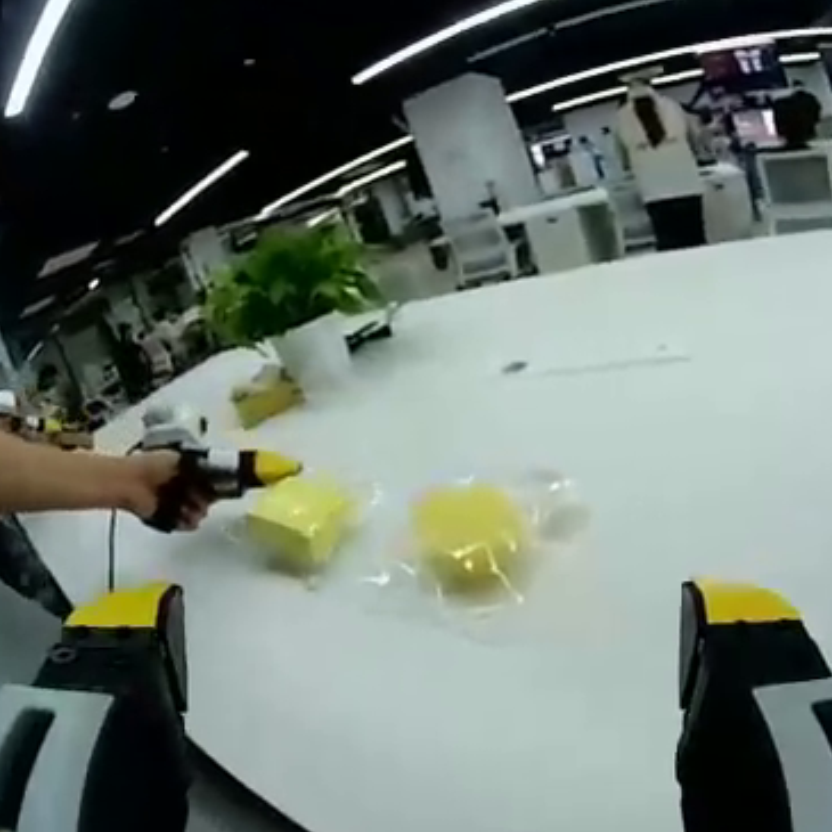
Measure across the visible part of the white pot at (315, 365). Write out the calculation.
True size: about 12.1 cm
Edge pixels: (289, 370), (345, 345)
Size in pixels = sqrt((345 - 289)^2 + (370 - 345)^2) = 61 px
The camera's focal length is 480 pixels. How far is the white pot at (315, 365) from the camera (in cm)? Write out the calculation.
Depth = focal length * true size / size in pixels = 480 * 12.1 / 61 = 95.2 cm
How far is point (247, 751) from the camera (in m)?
0.227
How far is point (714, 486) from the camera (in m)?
0.315
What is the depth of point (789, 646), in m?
0.065
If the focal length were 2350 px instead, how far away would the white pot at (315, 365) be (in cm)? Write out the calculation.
Depth = focal length * true size / size in pixels = 2350 * 12.1 / 61 = 466.1 cm
